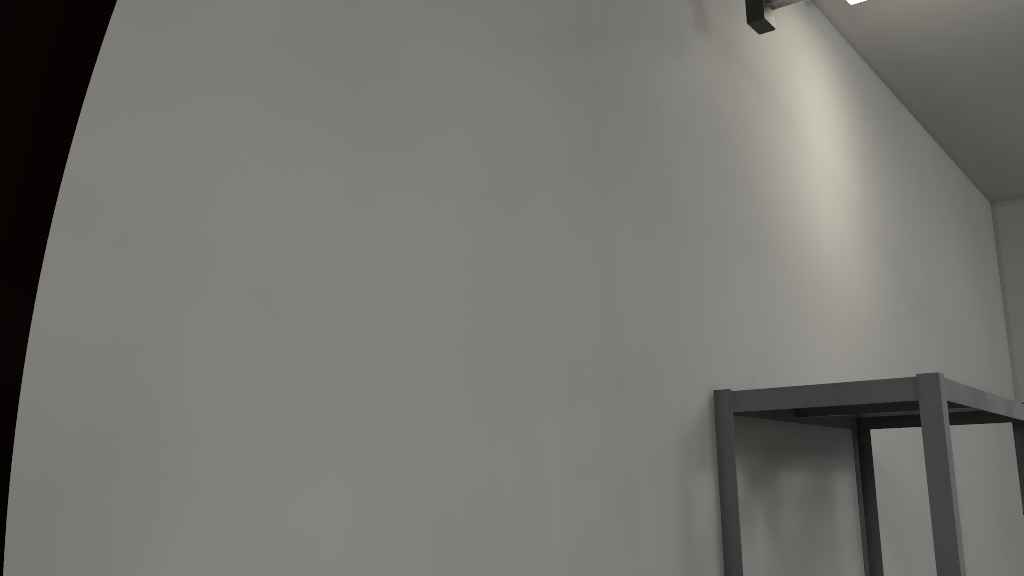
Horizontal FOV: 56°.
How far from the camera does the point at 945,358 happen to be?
359.3 centimetres

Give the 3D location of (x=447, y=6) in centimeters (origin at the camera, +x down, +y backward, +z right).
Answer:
(-39.9, -135.5, -9.1)

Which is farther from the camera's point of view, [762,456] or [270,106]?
[762,456]

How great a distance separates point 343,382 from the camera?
1095mm

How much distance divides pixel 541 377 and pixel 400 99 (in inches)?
17.98

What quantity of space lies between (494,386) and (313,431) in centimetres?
33.6

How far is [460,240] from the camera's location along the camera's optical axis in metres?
1.306

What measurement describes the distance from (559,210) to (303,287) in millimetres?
565

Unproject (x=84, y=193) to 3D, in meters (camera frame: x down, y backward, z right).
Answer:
(-0.086, -0.869, -0.388)

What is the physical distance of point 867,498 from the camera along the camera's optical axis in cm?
254.6

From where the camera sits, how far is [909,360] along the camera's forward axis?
316.1cm

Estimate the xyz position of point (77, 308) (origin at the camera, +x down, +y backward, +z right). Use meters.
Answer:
(0.018, -0.848, -0.385)

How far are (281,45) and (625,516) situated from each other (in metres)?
0.917

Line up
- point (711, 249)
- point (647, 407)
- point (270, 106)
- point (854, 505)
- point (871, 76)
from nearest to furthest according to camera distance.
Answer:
point (270, 106)
point (647, 407)
point (711, 249)
point (854, 505)
point (871, 76)

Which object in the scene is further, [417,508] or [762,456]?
[762,456]

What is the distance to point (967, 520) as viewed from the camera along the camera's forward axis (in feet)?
11.557

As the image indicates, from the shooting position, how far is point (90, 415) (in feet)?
2.771

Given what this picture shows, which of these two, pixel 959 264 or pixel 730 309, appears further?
pixel 959 264

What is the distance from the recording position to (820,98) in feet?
9.030

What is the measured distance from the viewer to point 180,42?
3.204ft

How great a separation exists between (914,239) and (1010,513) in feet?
5.169

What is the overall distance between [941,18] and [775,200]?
3.564 ft

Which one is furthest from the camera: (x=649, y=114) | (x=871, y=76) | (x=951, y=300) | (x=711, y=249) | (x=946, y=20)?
(x=951, y=300)
